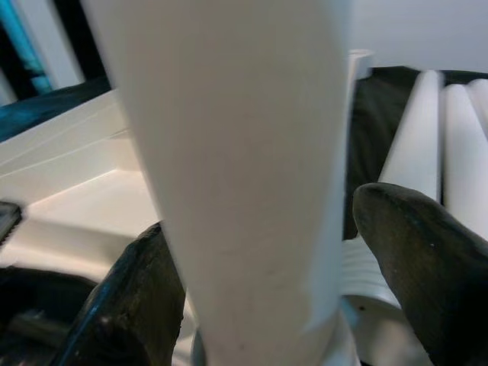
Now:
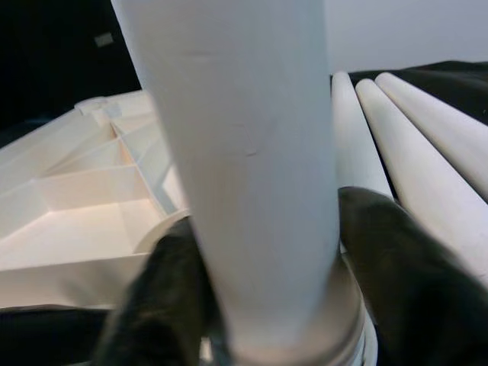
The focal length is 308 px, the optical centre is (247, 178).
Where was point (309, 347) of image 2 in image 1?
out of view
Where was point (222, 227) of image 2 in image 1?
[201, 275]
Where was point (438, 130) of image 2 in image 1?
out of view
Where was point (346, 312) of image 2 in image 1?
out of view
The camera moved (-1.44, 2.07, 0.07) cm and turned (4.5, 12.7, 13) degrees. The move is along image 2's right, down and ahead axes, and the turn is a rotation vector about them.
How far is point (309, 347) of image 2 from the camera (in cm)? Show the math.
Match in image 1: out of view, so can't triangulate
Estimated depth ≈ 7.5 cm
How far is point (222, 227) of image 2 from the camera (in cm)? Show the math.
Match in image 1: (201, 275)
Lens distortion: small
Without the rotation = (201, 275) rotated by (-4.5, -12.7, -13) degrees = (154, 325)
Disparity in y = 325 - 227 = 98 px
Pixels from centre = 325 - 178 = 147 px
Depth = (focal length * move down - pixels from centre * move ahead) / disparity = (308 * 2.07 - 147 * 0.07) / 98 = (637.56 - 10.29) / 98 = 627.27 / 98 = 6.4 cm
